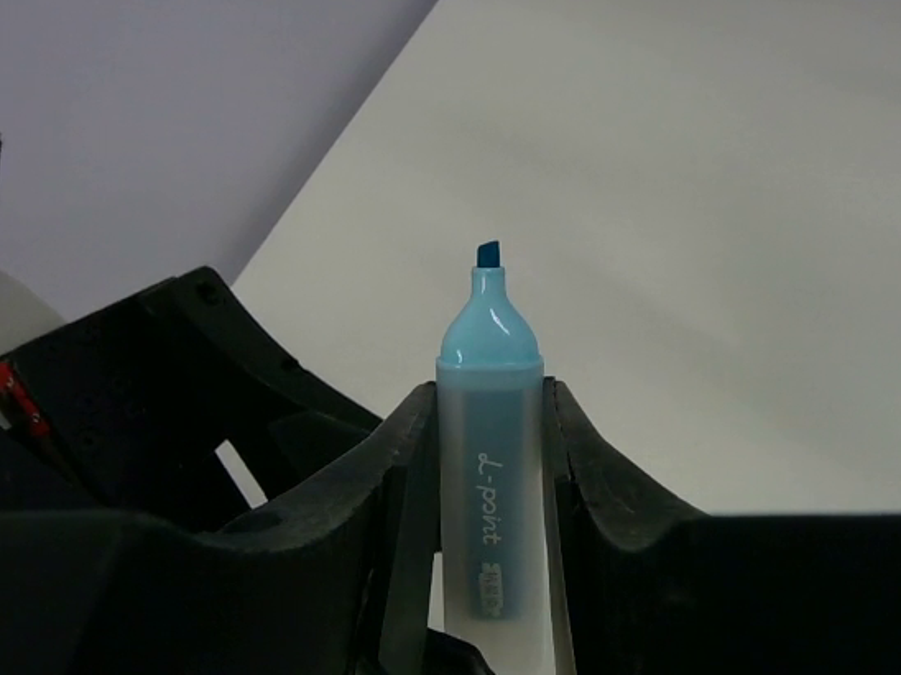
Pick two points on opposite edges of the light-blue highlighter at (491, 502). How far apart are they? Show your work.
True span ≈ 9.9 cm
Edge pixels: (486, 243), (495, 670)
Span in the image = √((495 − 486)² + (670 − 243)²) = 427 px
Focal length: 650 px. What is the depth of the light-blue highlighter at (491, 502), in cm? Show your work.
Depth = focal length × true span / span in the image = 650 × 9.9 / 427 = 15.1 cm
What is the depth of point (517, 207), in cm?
45.3
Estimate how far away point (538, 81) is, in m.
0.489
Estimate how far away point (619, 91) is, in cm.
44.7
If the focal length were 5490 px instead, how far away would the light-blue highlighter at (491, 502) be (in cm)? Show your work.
Depth = focal length × true span / span in the image = 5490 × 9.9 / 427 = 127.3 cm
